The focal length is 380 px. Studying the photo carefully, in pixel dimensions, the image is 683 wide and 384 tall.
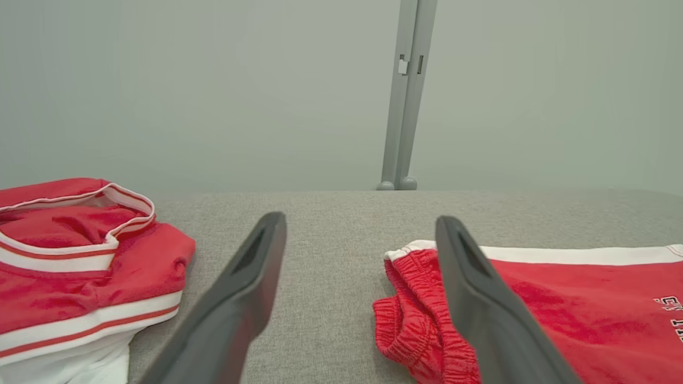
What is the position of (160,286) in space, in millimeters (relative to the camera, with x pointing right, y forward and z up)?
(-114, 231, -59)

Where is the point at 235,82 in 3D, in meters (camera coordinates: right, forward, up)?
(-0.183, 0.650, 0.188)

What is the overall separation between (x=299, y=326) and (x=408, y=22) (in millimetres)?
576

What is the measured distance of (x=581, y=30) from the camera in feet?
2.34

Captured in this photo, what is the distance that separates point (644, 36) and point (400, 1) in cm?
52.7

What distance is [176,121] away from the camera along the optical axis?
26.06 inches

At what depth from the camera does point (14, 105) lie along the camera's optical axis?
60.9 cm

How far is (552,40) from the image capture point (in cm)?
71.4

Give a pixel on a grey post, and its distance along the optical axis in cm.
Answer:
(407, 66), 69.2 cm

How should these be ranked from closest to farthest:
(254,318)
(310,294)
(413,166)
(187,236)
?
(254,318), (310,294), (187,236), (413,166)

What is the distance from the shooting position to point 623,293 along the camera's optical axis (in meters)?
0.28

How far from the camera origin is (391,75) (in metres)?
0.69

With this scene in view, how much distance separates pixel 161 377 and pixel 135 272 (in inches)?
8.56

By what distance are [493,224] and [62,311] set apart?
14.90 inches

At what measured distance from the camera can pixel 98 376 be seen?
199 mm

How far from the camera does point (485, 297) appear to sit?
7.3 centimetres

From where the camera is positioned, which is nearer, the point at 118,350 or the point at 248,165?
the point at 118,350

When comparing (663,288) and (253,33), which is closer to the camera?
(663,288)
